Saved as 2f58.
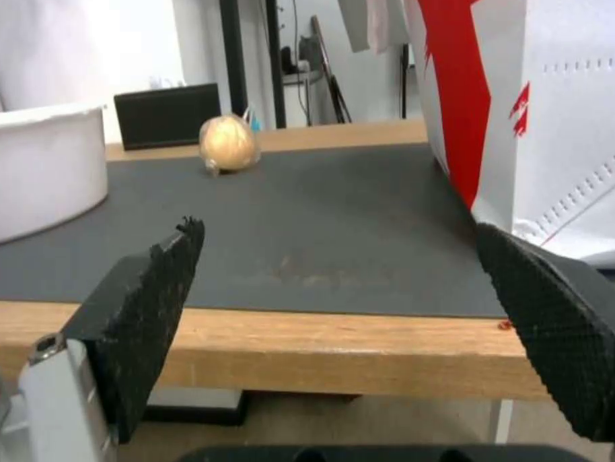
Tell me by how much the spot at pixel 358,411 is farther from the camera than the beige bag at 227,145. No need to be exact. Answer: From the viewpoint, the spot at pixel 358,411 is farther than the beige bag at 227,145 by approximately 67 cm.
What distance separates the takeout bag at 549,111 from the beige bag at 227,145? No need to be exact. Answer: In the real scene, the takeout bag at 549,111 and the beige bag at 227,145 are separated by 39 cm, point to point.
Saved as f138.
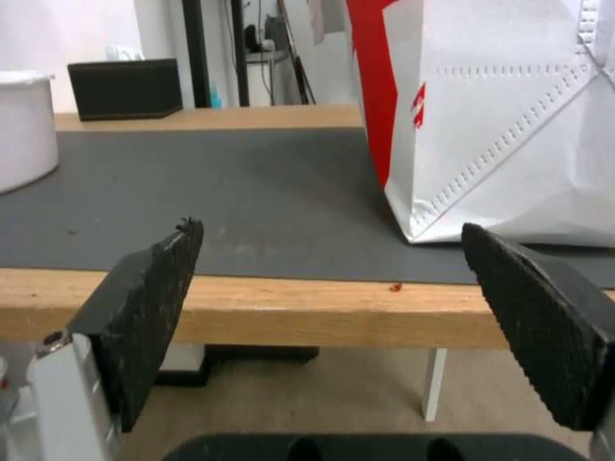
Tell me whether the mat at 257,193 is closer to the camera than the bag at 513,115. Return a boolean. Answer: false
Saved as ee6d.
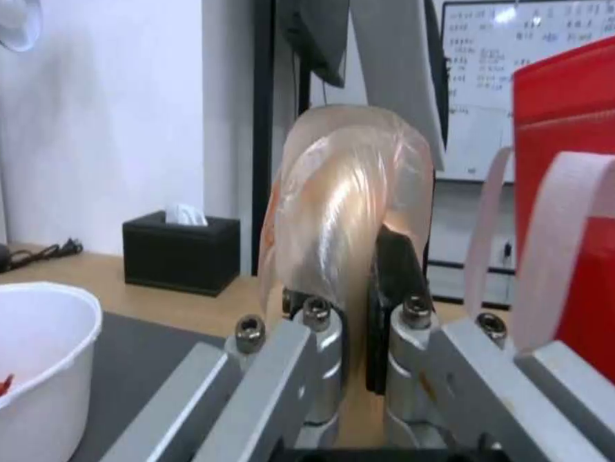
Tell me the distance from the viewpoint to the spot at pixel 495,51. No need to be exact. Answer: The spot at pixel 495,51 appears at a camera distance of 233 cm.
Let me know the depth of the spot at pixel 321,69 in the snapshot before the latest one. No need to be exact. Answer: By my estimate, the spot at pixel 321,69 in the snapshot before the latest one is 290 cm from the camera.
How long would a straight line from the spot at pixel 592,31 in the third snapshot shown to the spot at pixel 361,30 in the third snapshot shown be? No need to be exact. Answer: Between the spot at pixel 592,31 in the third snapshot shown and the spot at pixel 361,30 in the third snapshot shown, the distance is 174 cm.
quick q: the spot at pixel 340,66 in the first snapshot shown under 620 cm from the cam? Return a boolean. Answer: true
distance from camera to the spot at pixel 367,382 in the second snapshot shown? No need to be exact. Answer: The estimated depth of the spot at pixel 367,382 in the second snapshot shown from the camera is 116 cm.
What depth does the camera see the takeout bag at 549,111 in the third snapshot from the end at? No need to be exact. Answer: Looking through the camera, the takeout bag at 549,111 in the third snapshot from the end is about 19 cm away.
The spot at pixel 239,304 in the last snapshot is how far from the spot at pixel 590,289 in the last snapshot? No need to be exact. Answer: The estimated distance from the spot at pixel 239,304 in the last snapshot to the spot at pixel 590,289 in the last snapshot is 56 cm.
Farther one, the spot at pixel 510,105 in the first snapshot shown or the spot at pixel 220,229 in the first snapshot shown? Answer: Of the two, the spot at pixel 510,105 in the first snapshot shown and the spot at pixel 220,229 in the first snapshot shown, the farther is the spot at pixel 220,229 in the first snapshot shown.
